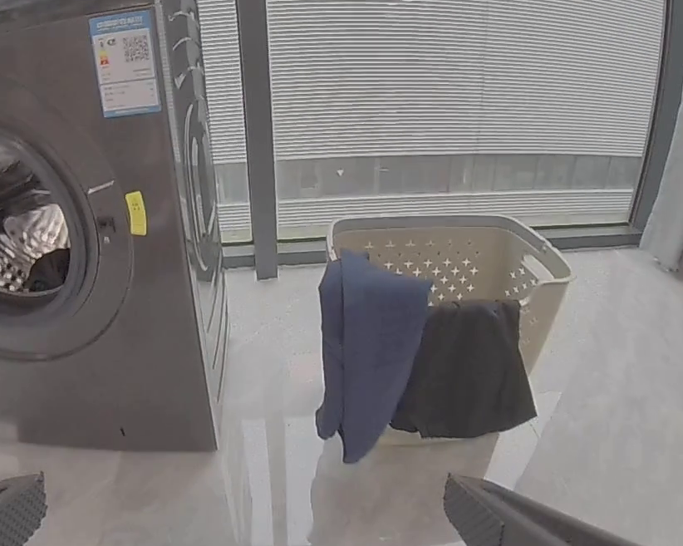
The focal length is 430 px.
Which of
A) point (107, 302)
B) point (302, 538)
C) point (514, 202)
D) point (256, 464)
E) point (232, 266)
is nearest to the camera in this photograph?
point (107, 302)

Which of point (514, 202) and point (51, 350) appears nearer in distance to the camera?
point (51, 350)

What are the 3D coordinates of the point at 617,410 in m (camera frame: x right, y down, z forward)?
(0.610, 0.291, 0.872)

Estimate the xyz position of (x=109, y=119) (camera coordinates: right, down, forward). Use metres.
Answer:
(-0.248, -0.172, 0.409)

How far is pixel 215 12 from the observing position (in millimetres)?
988

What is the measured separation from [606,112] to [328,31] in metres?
1.03

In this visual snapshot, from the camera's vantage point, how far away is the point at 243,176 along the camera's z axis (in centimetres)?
124.7

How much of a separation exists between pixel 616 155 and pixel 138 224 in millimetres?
1689

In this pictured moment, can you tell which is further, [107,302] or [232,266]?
[232,266]

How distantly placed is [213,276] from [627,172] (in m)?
1.62

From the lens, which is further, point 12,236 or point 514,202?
point 514,202

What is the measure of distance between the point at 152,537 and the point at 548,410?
2.601 ft

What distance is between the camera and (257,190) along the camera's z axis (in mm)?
1135

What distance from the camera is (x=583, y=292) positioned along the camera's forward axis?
4.249 ft

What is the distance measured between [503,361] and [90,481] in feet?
2.33

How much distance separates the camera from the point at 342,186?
53.09 inches

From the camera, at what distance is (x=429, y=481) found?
2.352 ft

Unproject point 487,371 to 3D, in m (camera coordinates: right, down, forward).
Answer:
(0.216, 0.143, 0.631)

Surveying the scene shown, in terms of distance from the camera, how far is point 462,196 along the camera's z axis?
1.46 metres

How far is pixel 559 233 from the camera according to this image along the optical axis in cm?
155.6

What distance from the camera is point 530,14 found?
119.3 centimetres

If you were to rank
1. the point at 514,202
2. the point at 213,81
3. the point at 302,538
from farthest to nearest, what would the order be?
the point at 514,202
the point at 213,81
the point at 302,538

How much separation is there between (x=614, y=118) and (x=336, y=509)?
155.7 cm
